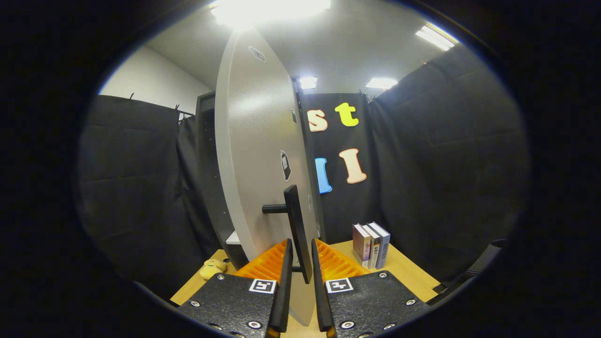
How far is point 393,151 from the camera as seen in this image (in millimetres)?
923

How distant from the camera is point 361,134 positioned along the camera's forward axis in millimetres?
1040

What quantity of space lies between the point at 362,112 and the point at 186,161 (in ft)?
4.48

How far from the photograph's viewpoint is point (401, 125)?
84.6 cm

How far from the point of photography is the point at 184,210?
781 mm

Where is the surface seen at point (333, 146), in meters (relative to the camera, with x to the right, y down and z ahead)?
(0.197, -0.230, 1.037)

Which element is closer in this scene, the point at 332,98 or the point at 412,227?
the point at 412,227

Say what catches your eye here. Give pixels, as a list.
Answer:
- grey cabinet door [255,155]
- wooden table [404,274]

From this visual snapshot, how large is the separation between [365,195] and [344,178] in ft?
0.66

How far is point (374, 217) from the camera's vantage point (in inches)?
38.45

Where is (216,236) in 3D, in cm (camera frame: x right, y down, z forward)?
(-58.6, 46.9, 82.1)

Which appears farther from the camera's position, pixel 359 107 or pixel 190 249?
pixel 359 107

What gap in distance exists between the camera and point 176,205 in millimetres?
734

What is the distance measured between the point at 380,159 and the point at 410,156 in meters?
0.23

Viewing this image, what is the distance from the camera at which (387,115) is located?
94.1 centimetres

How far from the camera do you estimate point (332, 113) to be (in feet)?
3.44

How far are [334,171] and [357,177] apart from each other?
168mm

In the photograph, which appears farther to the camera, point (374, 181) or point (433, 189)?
point (374, 181)
